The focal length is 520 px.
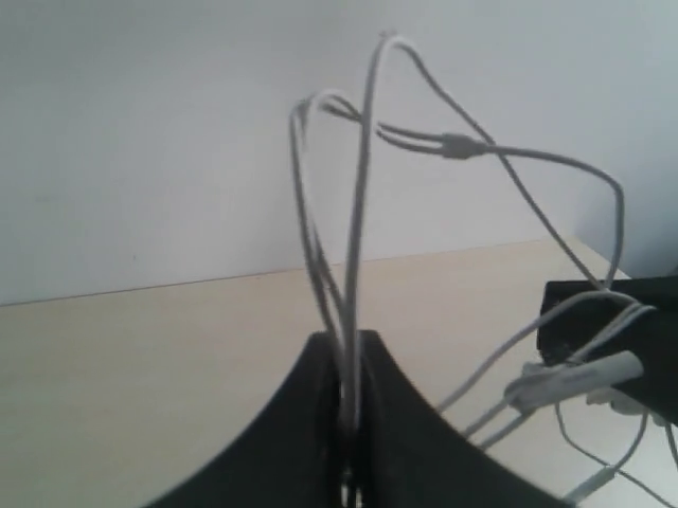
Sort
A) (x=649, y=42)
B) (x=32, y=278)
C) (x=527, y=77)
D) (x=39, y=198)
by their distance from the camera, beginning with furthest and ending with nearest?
(x=649, y=42), (x=527, y=77), (x=32, y=278), (x=39, y=198)

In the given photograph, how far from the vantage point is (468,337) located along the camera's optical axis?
69.8 centimetres

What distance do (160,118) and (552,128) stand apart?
0.574m

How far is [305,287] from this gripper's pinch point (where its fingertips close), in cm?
58.3

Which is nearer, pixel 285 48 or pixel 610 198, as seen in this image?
pixel 285 48

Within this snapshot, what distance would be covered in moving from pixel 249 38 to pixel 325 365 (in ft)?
1.503

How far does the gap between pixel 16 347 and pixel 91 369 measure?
75mm

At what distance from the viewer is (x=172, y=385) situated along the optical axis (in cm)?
51.4

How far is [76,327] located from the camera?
1.792ft

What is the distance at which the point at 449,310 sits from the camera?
73.8 cm

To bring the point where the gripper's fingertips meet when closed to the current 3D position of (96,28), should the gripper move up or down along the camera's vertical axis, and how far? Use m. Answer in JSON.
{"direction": "up", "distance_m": 0.199}

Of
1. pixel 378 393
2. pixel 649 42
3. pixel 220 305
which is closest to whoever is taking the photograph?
pixel 378 393

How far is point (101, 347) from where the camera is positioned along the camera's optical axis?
0.533m

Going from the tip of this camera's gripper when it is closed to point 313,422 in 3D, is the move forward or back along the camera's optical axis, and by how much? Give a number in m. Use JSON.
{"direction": "back", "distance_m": 0.041}

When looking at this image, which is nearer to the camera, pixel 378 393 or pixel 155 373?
pixel 378 393

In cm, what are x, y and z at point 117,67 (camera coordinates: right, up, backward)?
(-19.2, 14.3, -45.9)

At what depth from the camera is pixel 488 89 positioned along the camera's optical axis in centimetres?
68.3

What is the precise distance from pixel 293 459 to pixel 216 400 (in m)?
0.478

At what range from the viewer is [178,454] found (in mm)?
456

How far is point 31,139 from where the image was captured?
0.461m

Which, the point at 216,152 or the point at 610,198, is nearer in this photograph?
the point at 216,152

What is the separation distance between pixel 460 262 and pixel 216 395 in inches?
18.91

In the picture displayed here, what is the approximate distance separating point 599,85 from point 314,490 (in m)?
0.857

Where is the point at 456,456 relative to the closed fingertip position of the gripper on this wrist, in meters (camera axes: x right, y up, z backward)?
(0.014, 0.002, 0.051)

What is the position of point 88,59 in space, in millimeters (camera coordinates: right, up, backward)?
(-210, 145, -445)

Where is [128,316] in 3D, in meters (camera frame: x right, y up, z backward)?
(-0.229, -0.095, -0.576)

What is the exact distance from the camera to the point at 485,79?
67.0cm
